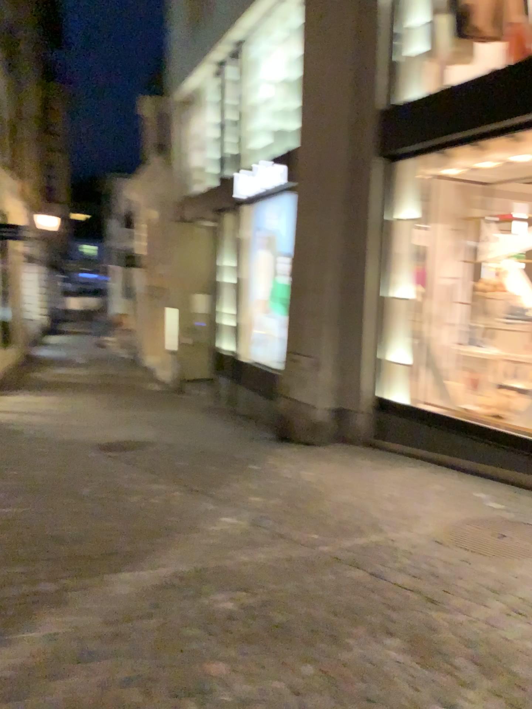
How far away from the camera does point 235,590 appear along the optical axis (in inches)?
114

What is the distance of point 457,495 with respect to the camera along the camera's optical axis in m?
4.38

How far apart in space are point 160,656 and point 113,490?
2.53 m

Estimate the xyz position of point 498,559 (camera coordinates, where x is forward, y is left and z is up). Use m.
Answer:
(3.30, -1.30, -1.19)

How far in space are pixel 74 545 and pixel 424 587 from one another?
6.56ft

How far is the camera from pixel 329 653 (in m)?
2.33

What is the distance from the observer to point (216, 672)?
2.19 metres

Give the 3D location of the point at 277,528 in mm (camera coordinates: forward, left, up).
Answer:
(3801, -79, -1174)

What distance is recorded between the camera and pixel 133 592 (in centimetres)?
287

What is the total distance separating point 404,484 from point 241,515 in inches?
55.0

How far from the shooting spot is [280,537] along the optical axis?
3650 mm

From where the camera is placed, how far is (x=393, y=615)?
2.66m

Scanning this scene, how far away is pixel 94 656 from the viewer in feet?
7.52

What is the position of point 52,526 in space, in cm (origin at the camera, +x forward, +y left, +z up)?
(384, 138, -117)

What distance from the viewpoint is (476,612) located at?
2.72m
